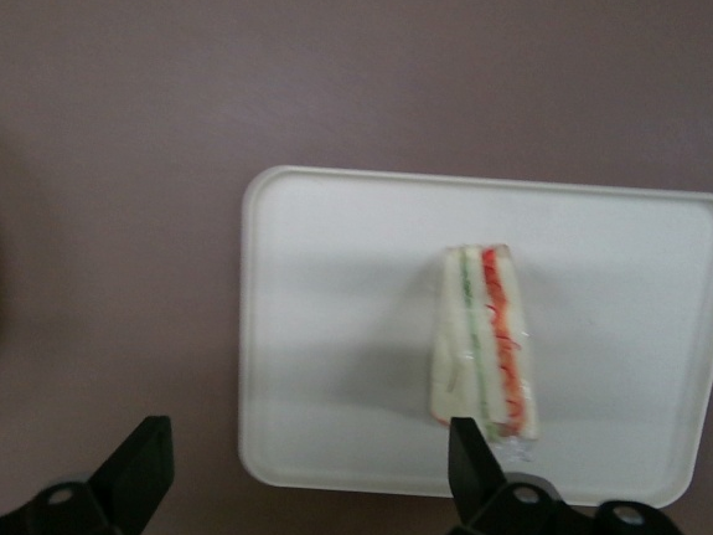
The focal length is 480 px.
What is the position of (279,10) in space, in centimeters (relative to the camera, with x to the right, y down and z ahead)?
(-5.6, -18.5, 34.5)

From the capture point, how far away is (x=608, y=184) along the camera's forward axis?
36.2 centimetres

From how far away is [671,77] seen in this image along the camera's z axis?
1.145ft

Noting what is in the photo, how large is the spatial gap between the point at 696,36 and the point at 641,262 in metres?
0.164

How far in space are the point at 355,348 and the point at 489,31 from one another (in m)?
0.256

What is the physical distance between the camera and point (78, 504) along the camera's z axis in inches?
4.00

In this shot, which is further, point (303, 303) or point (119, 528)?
point (303, 303)

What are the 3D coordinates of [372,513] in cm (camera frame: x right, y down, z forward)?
(1.4, 21.4, 41.6)

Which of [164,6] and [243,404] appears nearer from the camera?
[164,6]

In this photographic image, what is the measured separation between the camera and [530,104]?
0.353m

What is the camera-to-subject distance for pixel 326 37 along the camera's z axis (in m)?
0.348

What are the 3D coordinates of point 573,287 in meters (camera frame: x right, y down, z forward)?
(0.169, 0.015, 0.375)

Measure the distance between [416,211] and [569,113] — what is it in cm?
13.3

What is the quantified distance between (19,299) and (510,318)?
383 millimetres

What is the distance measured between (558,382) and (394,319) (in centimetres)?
14.3

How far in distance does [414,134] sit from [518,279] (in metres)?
0.137

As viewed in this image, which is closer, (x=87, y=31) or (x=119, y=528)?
(x=119, y=528)

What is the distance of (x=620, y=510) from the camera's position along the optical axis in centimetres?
9.7

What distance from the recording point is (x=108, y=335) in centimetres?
39.0

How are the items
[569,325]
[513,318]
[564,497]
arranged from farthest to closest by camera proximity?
1. [564,497]
2. [569,325]
3. [513,318]

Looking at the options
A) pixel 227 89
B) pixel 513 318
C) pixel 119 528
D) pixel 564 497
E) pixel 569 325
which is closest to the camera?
pixel 119 528

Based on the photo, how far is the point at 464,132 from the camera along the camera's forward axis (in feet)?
1.174

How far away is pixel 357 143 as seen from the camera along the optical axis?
36.1cm
